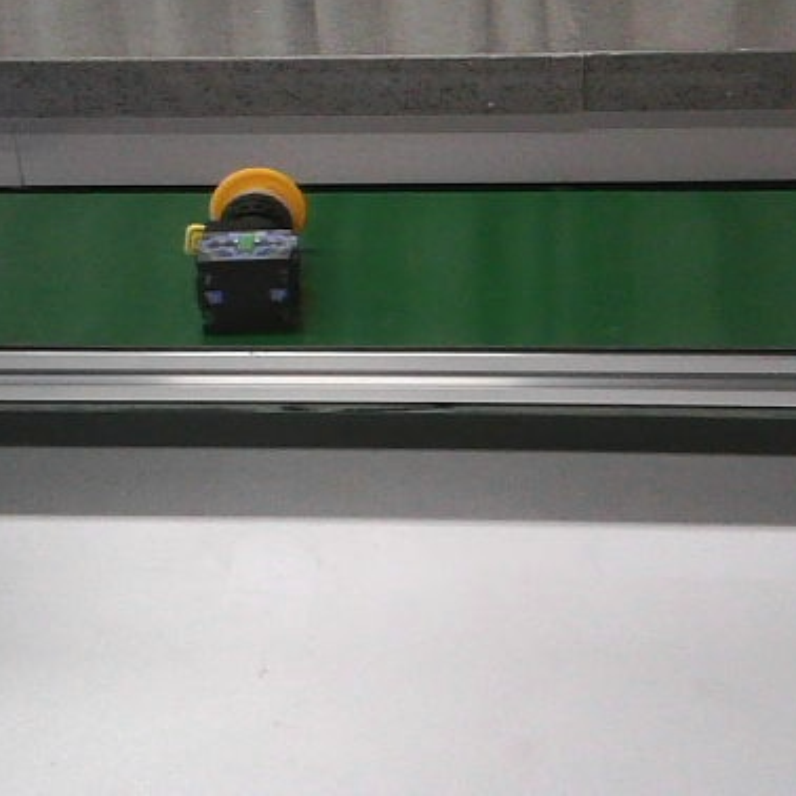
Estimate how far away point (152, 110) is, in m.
0.670
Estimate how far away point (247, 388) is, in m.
0.368
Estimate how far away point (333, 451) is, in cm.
41.8
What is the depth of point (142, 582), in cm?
34.9
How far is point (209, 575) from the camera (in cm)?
35.2
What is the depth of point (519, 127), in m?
0.679
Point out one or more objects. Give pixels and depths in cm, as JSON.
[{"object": "grey stone counter", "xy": [506, 62], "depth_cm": 64.3}]
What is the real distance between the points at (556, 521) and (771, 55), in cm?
38.6
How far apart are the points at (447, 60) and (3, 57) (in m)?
0.283
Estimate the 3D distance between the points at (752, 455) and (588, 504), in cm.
7.5
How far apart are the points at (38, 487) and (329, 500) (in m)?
0.114
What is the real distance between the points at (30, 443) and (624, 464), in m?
0.242
